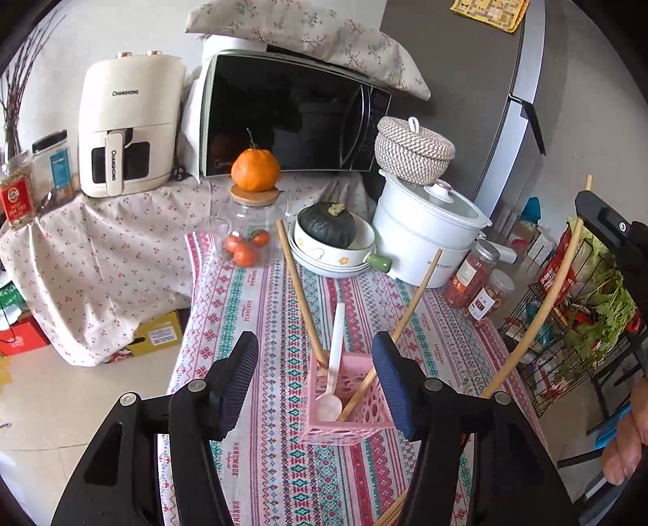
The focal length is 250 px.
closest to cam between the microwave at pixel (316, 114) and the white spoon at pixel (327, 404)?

Pretty sure it's the white spoon.

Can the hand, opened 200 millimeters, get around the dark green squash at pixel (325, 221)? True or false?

True

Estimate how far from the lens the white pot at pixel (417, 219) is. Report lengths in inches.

16.1 inches from the camera.

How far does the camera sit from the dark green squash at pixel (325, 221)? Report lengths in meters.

0.421 meters from the camera.

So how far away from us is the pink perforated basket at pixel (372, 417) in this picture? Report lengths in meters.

Close to 0.218 meters.

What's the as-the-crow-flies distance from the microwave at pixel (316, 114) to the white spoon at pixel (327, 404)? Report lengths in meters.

The distance is about 0.544 meters.

